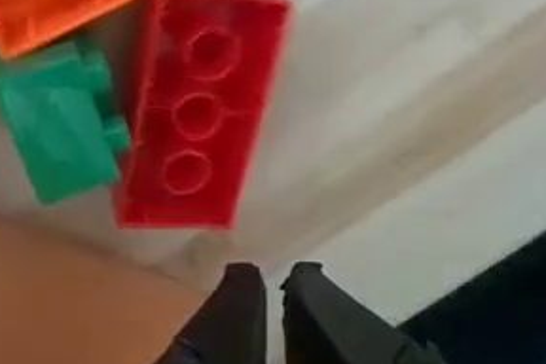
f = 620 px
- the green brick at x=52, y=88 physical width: 22mm
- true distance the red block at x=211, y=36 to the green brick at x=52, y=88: 38mm
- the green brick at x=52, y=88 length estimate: 32mm
